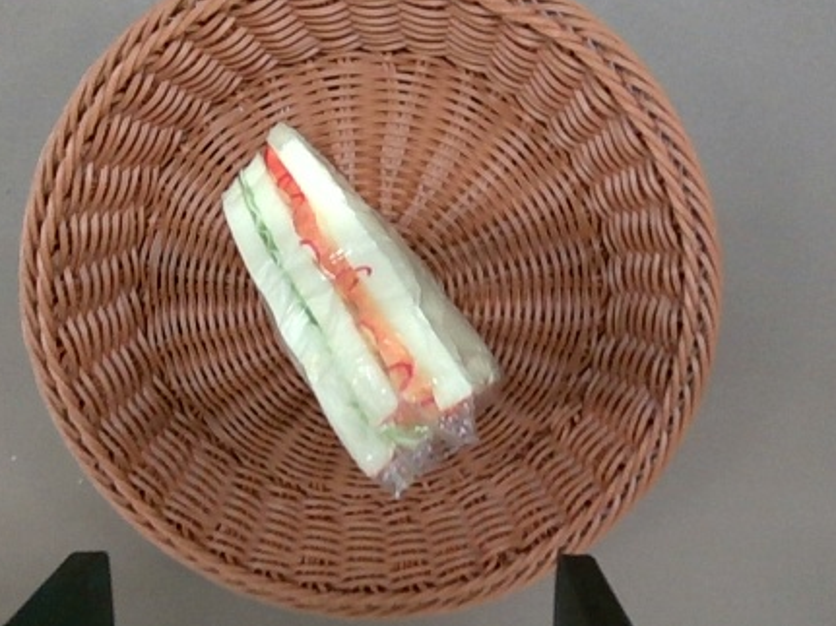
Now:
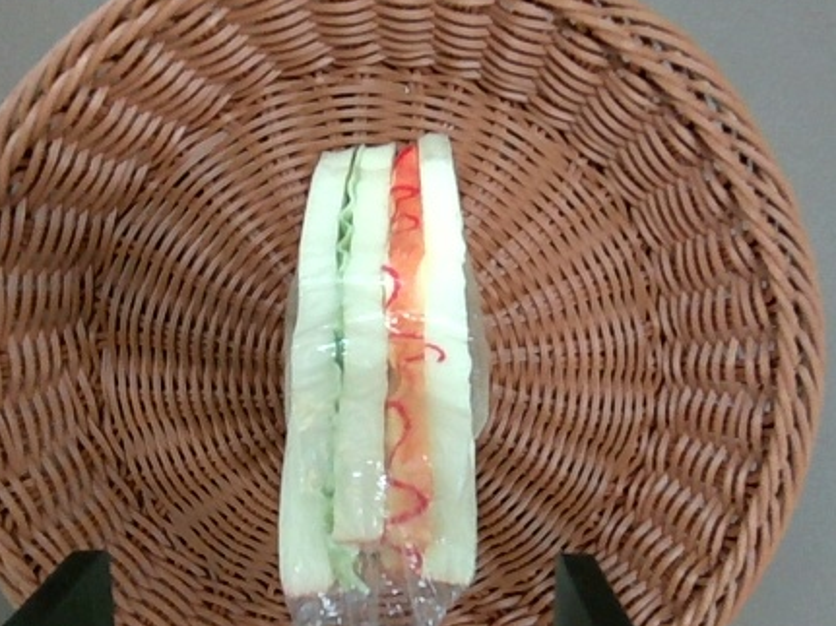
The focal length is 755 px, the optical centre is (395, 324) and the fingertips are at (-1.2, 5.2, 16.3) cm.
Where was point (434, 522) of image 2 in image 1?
[423, 373]
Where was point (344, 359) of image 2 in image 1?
[314, 317]
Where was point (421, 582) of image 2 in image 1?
[443, 415]
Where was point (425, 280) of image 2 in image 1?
[328, 229]
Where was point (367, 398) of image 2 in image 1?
[341, 328]
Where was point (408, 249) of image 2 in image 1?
[305, 218]
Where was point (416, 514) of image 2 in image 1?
[410, 377]
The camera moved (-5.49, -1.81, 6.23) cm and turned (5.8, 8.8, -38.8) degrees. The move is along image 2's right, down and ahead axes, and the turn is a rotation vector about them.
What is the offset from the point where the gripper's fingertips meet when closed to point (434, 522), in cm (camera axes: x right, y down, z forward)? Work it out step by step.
Same point in image 1: (423, 373)
Lens distortion: small
With the camera's turn undone = (423, 373) rotated by (-5.8, -8.8, 38.8) degrees = (252, 414)
Shift in x = 252 - 434 = -182 px
Pixels from centre = 252 - 395 = -143 px
Depth = (focal length * move right - pixels from centre * move ahead) / shift = (755 * (-5.49) - (-143) * 6.23) / (-182) = (-4144.95 - (-890.89)) / (-182) = -3254.06 / (-182) = 17.9 cm
Right of the camera = (x - centre x) * depth / focal length = (434 - 395) * 17.9 / 755 = 0.9 cm
Down from the camera = (y - centre y) * depth / focal length = (522 - 324) * 17.9 / 755 = 4.7 cm
Offset = (right, down, depth) - fingertips = (0.9, 4.7, 17.9) - (-1.2, 5.2, 16.3) = (2.1, -0.5, 1.6) cm
Between the fingers? no
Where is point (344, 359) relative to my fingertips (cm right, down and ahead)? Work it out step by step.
Same point in image 1: (314, 317)
Lens distortion: small
With the camera's turn undone = (314, 317) rotated by (-5.8, -8.8, 38.8) degrees = (200, 299)
Shift in x = 200 - 344 = -144 px
Pixels from centre = 200 - 395 = -195 px
Depth = (focal length * move right - pixels from centre * move ahead) / shift = (755 * (-5.49) - (-195) * 6.23) / (-144) = (-4144.95 - (-1214.85)) / (-144) = -2930.1 / (-144) = 20.3 cm
Right of the camera = (x - centre x) * depth / focal length = (344 - 395) * 20.3 / 755 = -1.4 cm
Down from the camera = (y - centre y) * depth / focal length = (359 - 324) * 20.3 / 755 = 0.9 cm
Offset = (right, down, depth) - fingertips = (-1.4, 0.9, 20.3) - (-1.2, 5.2, 16.3) = (-0.2, -4.3, 4.0) cm
Between the fingers? no
